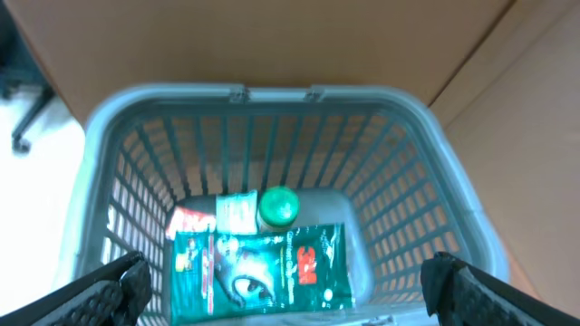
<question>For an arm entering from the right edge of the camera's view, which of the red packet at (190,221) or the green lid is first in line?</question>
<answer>the green lid</answer>
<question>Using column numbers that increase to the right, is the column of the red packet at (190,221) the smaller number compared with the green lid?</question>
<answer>yes</answer>
